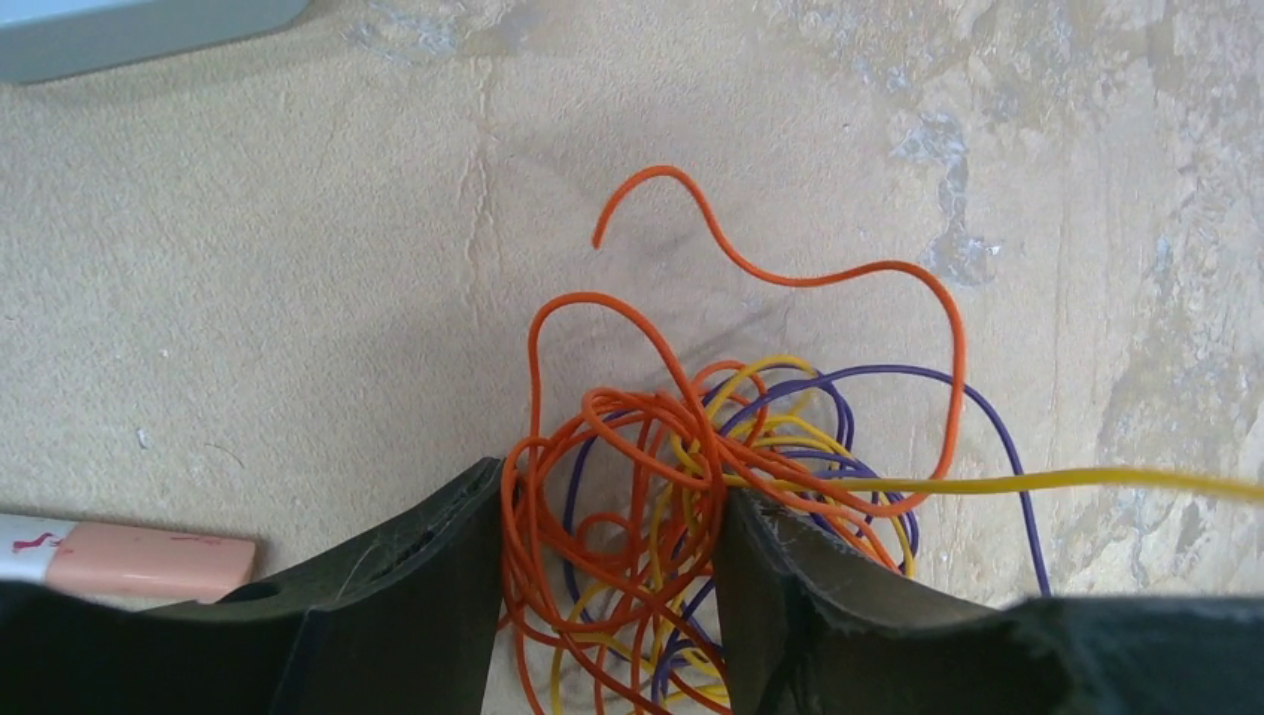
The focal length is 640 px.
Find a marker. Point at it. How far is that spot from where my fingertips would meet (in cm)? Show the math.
Where the fingertips would meet: pixel (607, 472), depth ≈ 14.8 cm
Marker: pixel (85, 557), depth ≈ 11.5 cm
Ahead = object depth - fingertip depth = 11.5 - 14.8 = -3.3 cm
Right of the fingertips ≈ -9.3 cm
Down from the fingertips ≈ 1.0 cm
Distance = √(ahead² + right² + down²) = √((-3.3)² + (-9.3)² + 1.0²) = 9.9 cm
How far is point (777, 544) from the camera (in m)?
0.091
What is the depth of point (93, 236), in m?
0.123
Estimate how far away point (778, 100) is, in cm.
18.3
